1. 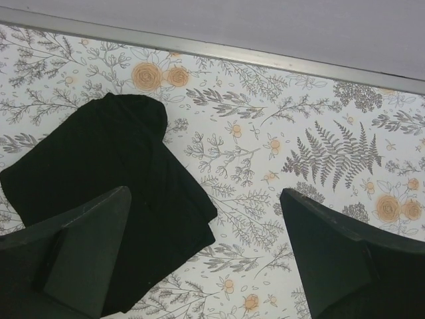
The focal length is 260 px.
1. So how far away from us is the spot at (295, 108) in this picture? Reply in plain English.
About 0.368 m from the camera.
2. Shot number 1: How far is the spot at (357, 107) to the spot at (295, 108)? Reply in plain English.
I get 0.100 m.
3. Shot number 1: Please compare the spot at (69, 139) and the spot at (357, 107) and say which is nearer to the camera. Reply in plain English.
The spot at (69, 139), it seems.
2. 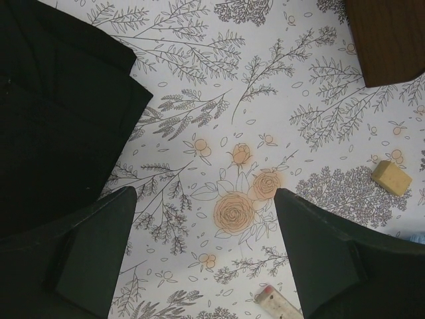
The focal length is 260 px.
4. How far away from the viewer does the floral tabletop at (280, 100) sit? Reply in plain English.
It's about 0.240 m away.
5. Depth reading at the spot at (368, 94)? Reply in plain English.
Looks like 0.252 m.
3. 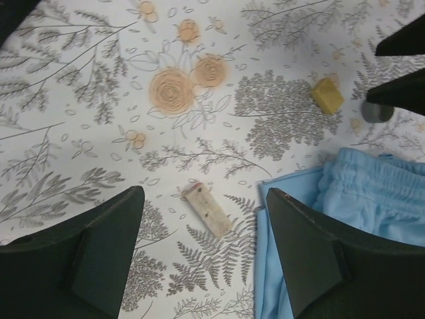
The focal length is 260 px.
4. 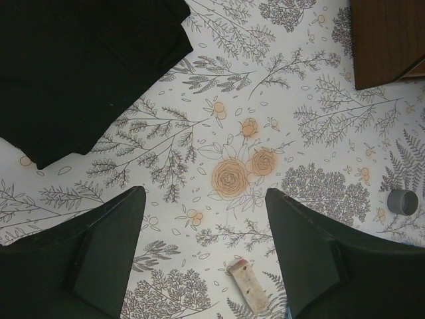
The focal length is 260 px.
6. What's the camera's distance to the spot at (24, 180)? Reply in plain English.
I'd say 0.210 m.
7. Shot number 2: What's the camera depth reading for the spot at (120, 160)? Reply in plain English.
Close to 0.226 m.
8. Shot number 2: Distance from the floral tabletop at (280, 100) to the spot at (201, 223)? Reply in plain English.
approx 0.135 m
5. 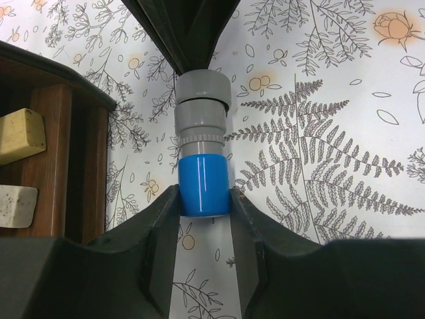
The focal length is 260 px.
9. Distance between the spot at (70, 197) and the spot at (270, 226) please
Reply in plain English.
That's roughly 0.131 m.
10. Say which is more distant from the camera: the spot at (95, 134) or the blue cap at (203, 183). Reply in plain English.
It's the spot at (95, 134).
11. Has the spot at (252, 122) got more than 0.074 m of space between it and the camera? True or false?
True
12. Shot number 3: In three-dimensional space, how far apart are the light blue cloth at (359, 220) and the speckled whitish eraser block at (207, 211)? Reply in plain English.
approx 0.144 m
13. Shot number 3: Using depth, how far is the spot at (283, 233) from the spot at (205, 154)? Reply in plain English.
I'd say 0.136 m.
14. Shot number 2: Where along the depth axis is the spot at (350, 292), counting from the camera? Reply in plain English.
Estimated at 0.073 m.
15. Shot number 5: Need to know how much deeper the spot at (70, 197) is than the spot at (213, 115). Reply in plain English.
0.025 m.
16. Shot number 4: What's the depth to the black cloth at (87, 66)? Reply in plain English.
Roughly 0.207 m.
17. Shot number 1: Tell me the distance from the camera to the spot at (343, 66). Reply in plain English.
0.401 m.
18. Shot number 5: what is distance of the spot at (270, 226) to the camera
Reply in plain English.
It's 0.089 m away.
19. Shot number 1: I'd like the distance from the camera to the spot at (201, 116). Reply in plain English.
0.347 m from the camera.
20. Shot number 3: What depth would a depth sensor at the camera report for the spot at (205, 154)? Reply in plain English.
Roughly 0.245 m from the viewpoint.
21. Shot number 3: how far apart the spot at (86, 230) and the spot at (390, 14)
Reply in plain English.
That's roughly 0.381 m.
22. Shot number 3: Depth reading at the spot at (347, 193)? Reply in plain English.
Close to 0.247 m.
